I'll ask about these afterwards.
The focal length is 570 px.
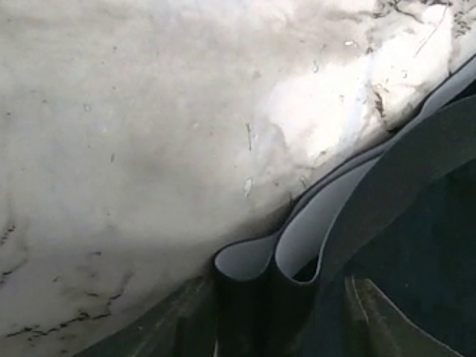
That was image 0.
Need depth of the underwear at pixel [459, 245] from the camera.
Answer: 9.1 inches from the camera.
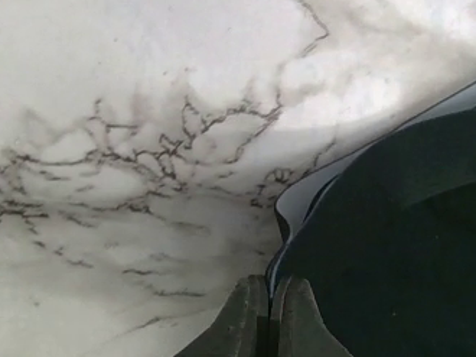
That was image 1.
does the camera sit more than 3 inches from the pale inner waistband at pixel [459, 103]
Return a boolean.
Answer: true
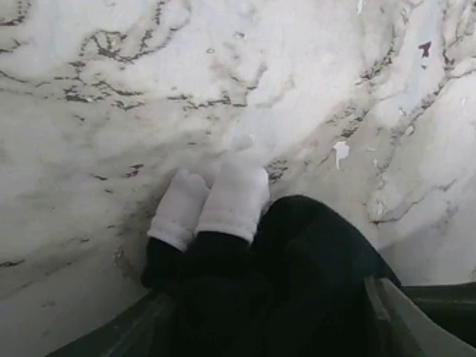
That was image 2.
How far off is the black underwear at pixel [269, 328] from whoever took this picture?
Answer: Approximately 5.2 inches.
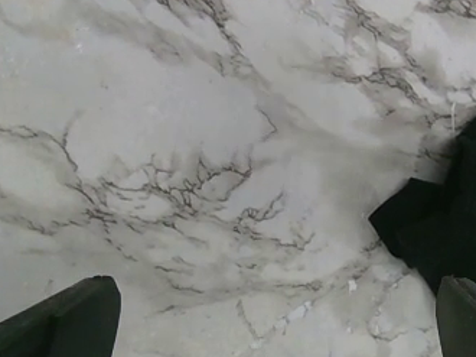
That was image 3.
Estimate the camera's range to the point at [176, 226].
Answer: That's 11.4 inches.
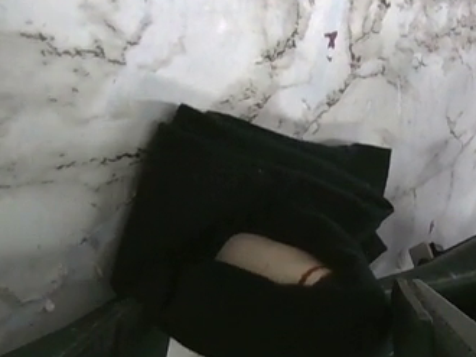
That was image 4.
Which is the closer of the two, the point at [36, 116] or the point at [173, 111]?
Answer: The nearer one is the point at [36, 116].
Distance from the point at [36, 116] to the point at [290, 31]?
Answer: I get 3.0 inches.
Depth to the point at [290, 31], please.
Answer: Depth: 6.4 inches.
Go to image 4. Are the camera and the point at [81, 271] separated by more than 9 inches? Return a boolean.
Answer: false
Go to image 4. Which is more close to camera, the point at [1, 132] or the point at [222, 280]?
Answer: That would be the point at [1, 132].
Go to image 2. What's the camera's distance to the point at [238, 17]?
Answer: Roughly 5.5 inches.
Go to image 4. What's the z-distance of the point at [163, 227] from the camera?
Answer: Maybe 5.5 inches.
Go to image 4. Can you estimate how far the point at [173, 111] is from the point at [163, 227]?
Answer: roughly 1.1 inches
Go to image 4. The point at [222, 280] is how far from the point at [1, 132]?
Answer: I get 2.2 inches.
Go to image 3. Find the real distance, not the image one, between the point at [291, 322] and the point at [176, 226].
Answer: About 3.6 inches apart.
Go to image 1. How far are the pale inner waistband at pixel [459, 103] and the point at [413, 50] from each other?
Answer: roughly 1.1 inches
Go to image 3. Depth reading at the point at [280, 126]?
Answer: The depth is 12.4 inches.
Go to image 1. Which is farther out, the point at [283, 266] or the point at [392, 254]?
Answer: The point at [392, 254] is further away.
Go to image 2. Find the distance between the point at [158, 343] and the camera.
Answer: Close to 4.2 inches.
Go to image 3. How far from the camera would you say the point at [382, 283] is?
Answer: Around 13.9 inches.
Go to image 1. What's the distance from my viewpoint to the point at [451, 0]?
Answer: Maybe 7.2 inches.
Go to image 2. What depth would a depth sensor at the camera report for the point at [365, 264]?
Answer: Looks like 5.9 inches.
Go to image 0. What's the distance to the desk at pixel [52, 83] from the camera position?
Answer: Looks like 4.2 inches.
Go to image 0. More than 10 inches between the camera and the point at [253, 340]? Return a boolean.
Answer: false
